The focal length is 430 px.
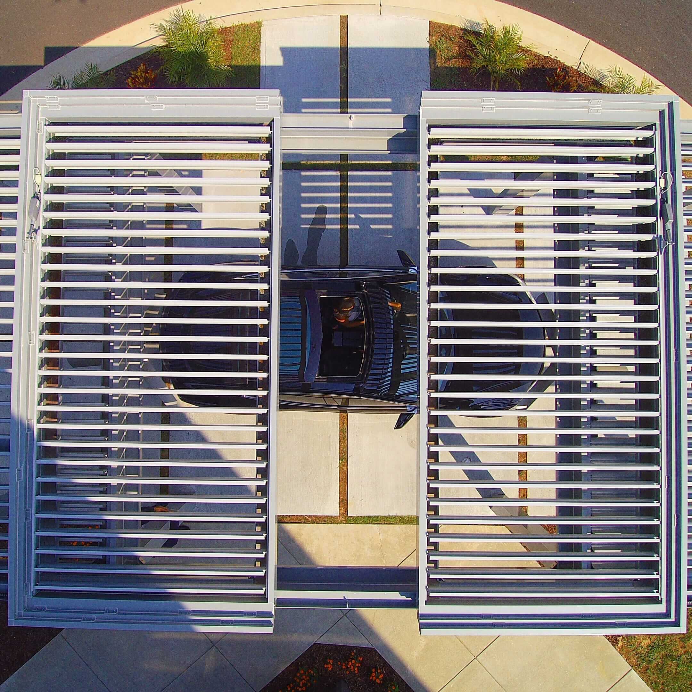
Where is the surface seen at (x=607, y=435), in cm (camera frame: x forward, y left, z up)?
(466, -283, -97)

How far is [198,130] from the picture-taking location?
4.19m

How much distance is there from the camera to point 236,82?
666 centimetres

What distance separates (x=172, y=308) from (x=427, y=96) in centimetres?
388

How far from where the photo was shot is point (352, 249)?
654 cm

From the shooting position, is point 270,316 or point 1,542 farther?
point 1,542

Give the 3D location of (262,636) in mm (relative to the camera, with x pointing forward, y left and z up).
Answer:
(6090, 1186, -4116)

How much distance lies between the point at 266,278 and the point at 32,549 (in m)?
3.44

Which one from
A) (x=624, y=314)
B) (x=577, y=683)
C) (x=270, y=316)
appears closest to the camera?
(x=270, y=316)

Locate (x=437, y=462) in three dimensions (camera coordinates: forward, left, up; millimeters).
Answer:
(4176, -891, -1128)

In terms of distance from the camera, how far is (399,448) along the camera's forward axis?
20.8ft

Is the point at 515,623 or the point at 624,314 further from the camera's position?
the point at 624,314

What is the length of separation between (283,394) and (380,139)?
319cm

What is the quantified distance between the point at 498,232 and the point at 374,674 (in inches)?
240

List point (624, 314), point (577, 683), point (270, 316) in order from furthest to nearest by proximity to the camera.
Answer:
point (577, 683) → point (624, 314) → point (270, 316)

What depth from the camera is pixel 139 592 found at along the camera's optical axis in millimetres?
4180

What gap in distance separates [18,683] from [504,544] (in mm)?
7164

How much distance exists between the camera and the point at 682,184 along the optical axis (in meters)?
4.16

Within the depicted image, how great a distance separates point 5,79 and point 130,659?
9000mm

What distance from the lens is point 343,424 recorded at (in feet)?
20.9

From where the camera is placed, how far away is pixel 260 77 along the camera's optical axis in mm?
6656

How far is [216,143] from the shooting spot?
4.19 meters

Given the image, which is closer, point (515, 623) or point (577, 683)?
point (515, 623)
